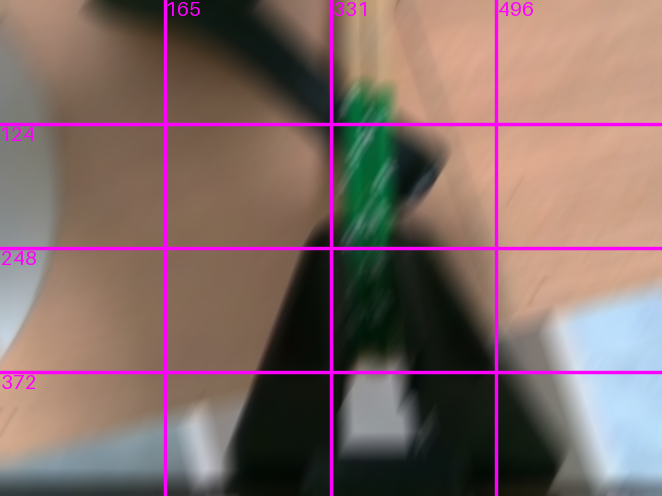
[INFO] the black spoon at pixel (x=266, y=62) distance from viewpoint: 0.164 meters
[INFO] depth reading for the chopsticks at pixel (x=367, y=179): 0.146 meters
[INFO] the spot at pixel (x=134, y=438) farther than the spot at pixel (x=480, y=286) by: 0.782 meters
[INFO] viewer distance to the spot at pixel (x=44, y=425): 0.162 meters
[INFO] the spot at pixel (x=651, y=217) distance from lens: 0.155 meters
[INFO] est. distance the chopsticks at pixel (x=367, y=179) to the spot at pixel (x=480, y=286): 0.054 meters
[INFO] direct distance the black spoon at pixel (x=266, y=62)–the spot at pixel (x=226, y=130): 0.029 meters
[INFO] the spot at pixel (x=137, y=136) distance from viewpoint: 0.175 meters
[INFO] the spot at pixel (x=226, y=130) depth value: 0.173 meters
